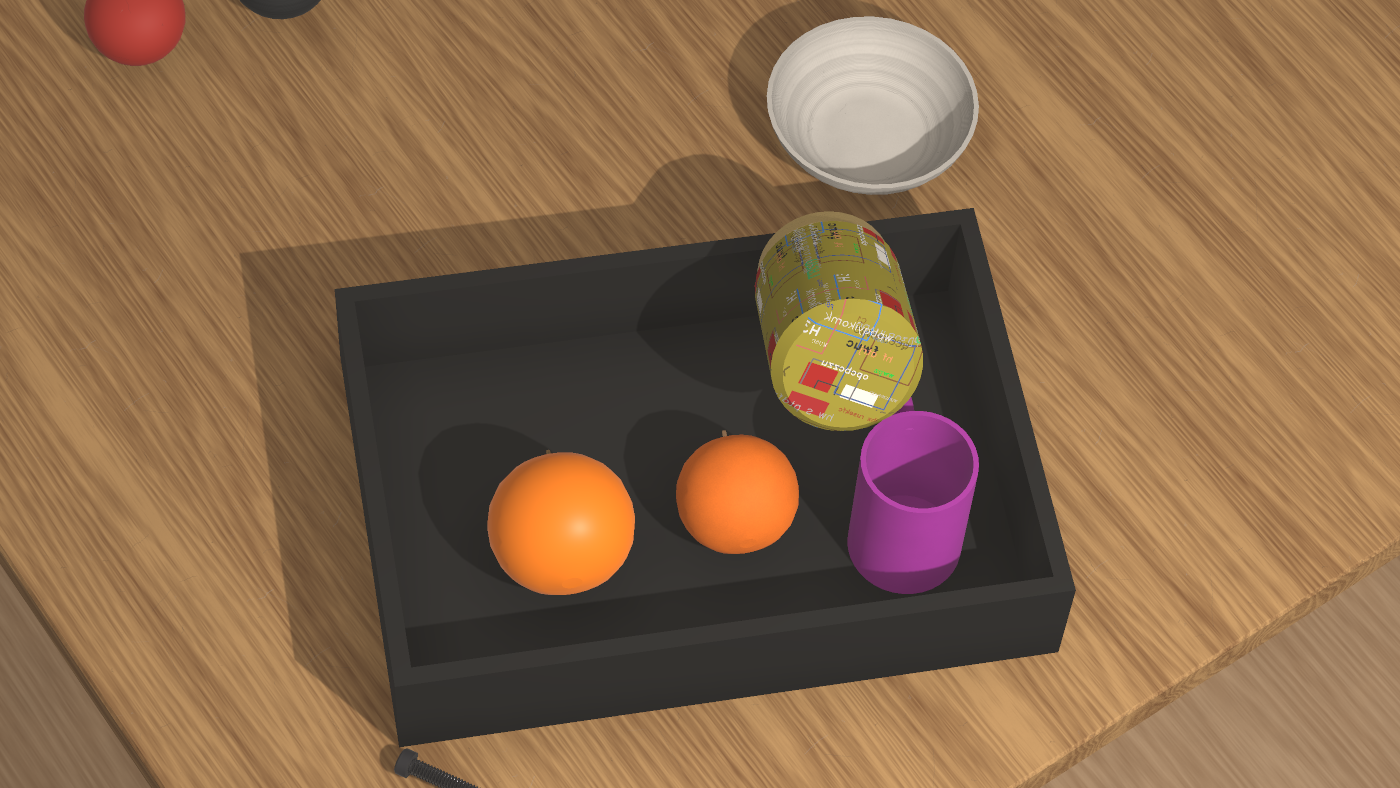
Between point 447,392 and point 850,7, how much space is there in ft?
1.268

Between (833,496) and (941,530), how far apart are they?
108 millimetres

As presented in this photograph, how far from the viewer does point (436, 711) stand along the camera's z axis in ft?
6.328

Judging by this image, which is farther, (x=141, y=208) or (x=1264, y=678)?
(x=1264, y=678)

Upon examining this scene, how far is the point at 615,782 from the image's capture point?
1953 mm

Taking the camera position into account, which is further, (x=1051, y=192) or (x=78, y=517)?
(x=1051, y=192)

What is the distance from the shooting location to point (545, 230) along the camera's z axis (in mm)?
2144

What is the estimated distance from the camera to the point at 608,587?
201.3 cm

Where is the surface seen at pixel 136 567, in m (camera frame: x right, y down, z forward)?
(-0.323, 0.100, 2.011)

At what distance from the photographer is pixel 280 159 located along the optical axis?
2164 mm

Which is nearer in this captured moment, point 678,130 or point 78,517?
point 78,517

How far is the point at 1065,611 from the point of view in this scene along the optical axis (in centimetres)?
196.4

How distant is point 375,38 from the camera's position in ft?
7.268

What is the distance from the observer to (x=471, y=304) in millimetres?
2047

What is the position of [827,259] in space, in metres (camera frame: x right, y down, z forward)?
(0.072, -0.076, 1.969)

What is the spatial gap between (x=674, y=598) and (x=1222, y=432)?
34.8cm

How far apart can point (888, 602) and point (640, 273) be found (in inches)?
10.24
